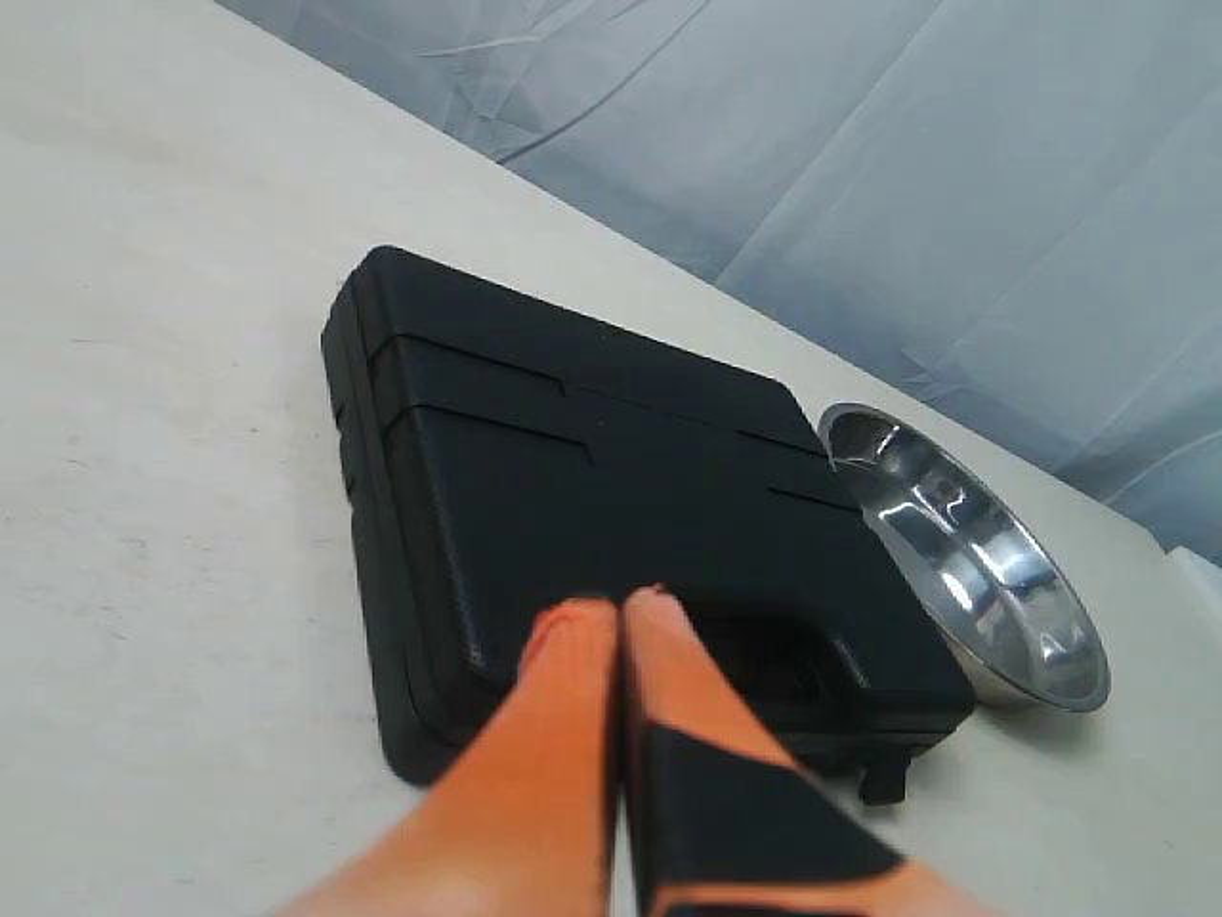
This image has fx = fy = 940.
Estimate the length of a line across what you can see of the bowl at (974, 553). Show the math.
Physical size ≈ 23.2 cm
Opposite edges: (873, 408), (1071, 712)
Size in the image = sqrt((1071 - 873)^2 + (712 - 408)^2) = 363 px
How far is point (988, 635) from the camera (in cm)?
62.2
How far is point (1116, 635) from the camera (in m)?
0.756
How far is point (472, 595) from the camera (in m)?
0.283
